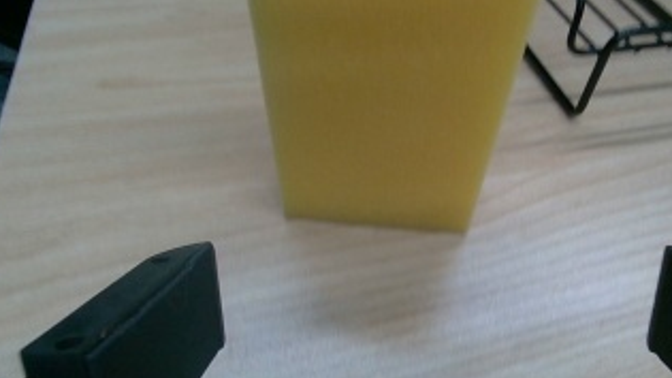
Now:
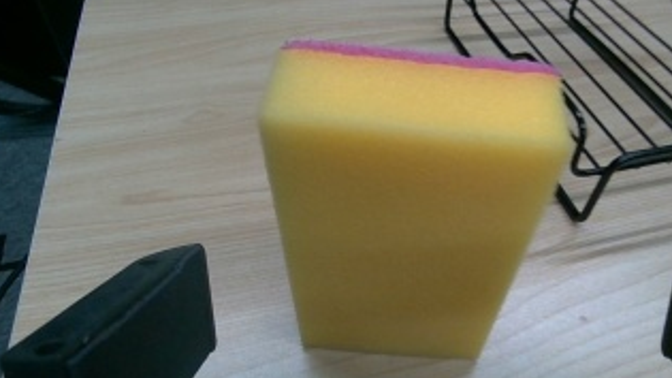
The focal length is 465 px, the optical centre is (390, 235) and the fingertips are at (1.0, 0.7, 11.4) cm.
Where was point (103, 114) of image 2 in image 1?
[81, 7]
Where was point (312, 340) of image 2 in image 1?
[294, 211]
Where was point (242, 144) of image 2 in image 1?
[227, 38]
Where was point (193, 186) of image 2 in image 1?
[174, 74]
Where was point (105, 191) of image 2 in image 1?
[81, 75]
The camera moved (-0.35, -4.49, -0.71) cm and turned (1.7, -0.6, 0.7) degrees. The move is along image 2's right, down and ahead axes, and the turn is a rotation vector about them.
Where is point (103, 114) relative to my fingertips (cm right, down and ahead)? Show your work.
In image 1: (81, 7)
Lens distortion: small
Without the rotation = (81, 7) rotated by (-1.7, 0.6, -0.7) degrees = (90, 29)
Shift in y = 29 - 114 = -85 px
Pixels from centre = 29 - 235 = -206 px
Depth = (focal length * move down - pixels from centre * move ahead) / shift = (465 * (-4.49) - (-206) * (-0.71)) / (-85) = (-2087.85 - 146.26) / (-85) = -2234.11 / (-85) = 26.3 cm
Right of the camera: about -16.4 cm
Down from the camera: about -7.0 cm
Offset = (right, down, depth) - fingertips = (-16.4, -7.0, 26.3) - (1.0, 0.7, 11.4) = (-17.4, -7.7, 14.9) cm
Between the fingers? no
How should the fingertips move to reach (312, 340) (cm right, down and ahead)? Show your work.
In image 1: (294, 211)
Lens distortion: small
Without the rotation = (294, 211) rotated by (-1.7, 0.6, -0.7) degrees = (299, 226)
Shift in y = 226 - 340 = -114 px
Pixels from centre = 226 - 235 = -9 px
Depth = (focal length * move down - pixels from centre * move ahead) / shift = (465 * (-4.49) - (-9) * (-0.71)) / (-114) = (-2087.85 - 6.39) / (-114) = -2094.24 / (-114) = 18.4 cm
Right of the camera = (x - centre x) * depth / focal length = (312 - 390) * 18.4 / 465 = -3.1 cm
Down from the camera = (y - centre y) * depth / focal length = (340 - 235) * 18.4 / 465 = 4.2 cm
Offset = (right, down, depth) - fingertips = (-3.1, 4.2, 18.4) - (1.0, 0.7, 11.4) = (-4.1, 3.5, 7.0) cm
Between the fingers? no
